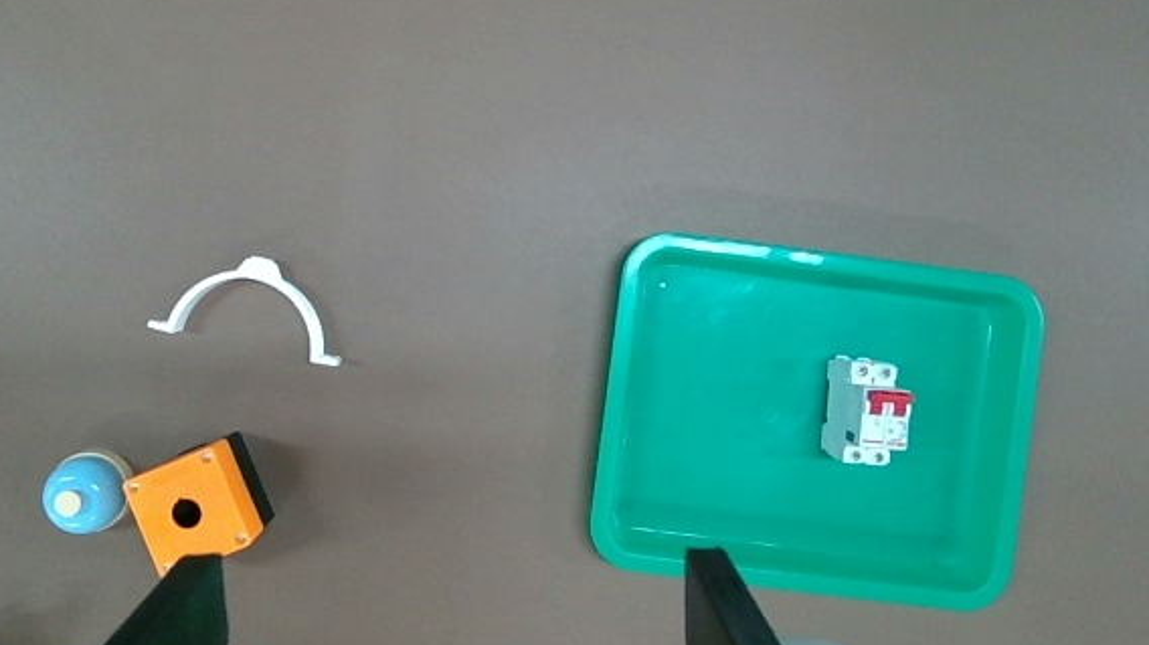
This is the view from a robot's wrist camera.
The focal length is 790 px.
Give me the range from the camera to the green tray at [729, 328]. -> 62.9 centimetres
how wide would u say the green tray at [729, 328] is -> 32.8 centimetres
